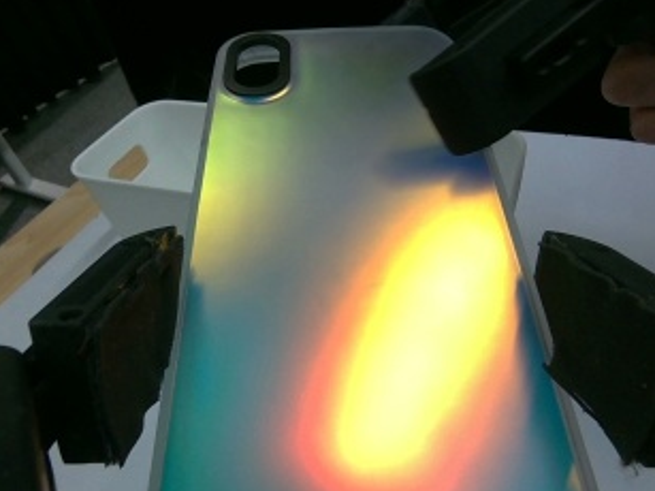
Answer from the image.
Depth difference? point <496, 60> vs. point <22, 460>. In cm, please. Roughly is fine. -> 6
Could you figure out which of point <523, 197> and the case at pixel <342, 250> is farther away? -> point <523, 197>
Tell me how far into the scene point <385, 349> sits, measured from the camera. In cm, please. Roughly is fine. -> 8
